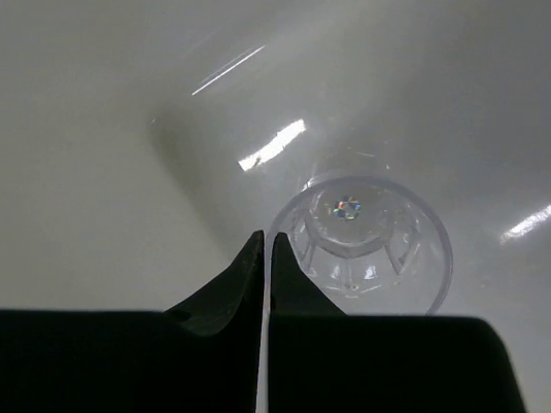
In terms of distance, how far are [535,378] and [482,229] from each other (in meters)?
0.10

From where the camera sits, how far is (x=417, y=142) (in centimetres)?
18.7

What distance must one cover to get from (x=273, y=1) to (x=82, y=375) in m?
0.18

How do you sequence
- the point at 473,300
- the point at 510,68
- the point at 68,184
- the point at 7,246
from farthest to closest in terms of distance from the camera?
1. the point at 7,246
2. the point at 68,184
3. the point at 473,300
4. the point at 510,68

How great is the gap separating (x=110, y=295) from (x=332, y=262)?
0.495 ft

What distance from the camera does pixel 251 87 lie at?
19.4 centimetres

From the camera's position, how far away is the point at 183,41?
191 millimetres

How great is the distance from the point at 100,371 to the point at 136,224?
0.730 feet

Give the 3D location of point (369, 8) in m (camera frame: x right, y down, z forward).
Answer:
(0.040, -0.085, 0.169)

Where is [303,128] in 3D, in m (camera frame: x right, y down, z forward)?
(0.014, -0.038, 0.196)

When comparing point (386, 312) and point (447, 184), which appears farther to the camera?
point (386, 312)

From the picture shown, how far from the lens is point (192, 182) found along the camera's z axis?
22.3 centimetres

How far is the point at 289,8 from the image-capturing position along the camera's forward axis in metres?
0.17

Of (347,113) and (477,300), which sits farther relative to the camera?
(477,300)

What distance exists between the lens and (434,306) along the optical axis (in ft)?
0.71

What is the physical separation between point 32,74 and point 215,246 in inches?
5.45

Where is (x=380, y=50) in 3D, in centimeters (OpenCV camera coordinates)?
(4.7, -6.9, 17.5)

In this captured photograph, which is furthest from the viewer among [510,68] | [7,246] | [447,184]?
[7,246]

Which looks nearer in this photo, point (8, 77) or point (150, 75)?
point (150, 75)

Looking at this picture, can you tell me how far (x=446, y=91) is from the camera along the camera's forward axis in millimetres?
175

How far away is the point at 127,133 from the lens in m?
0.22

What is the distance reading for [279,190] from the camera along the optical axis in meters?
0.21

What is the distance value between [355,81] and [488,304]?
0.444 ft
